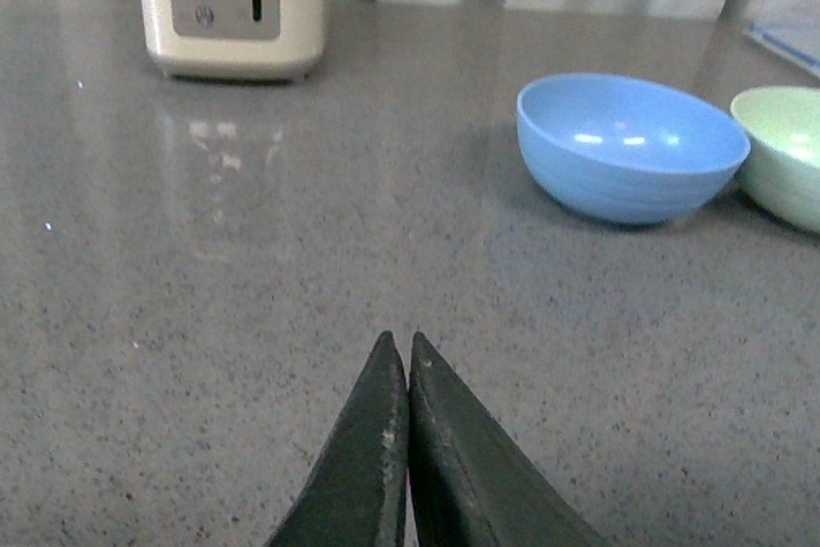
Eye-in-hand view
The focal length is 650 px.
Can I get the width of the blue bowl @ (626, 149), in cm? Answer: about 11.6 cm
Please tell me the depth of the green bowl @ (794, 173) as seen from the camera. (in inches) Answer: about 14.4 in
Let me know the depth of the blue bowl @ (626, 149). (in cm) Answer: about 43.6 cm
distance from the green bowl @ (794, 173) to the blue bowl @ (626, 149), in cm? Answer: about 9.9 cm
